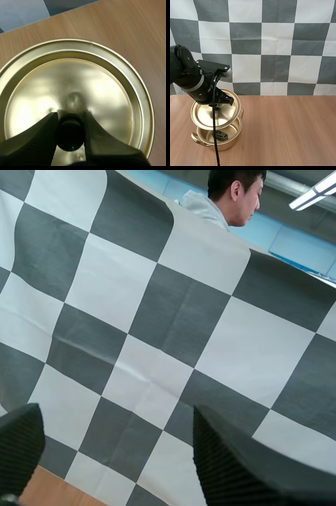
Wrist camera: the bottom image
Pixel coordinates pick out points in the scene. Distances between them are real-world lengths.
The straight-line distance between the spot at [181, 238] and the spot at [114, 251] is 14 centimeters.
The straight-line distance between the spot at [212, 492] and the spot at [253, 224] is 425 centimeters.
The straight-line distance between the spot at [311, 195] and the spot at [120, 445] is 366 centimeters.
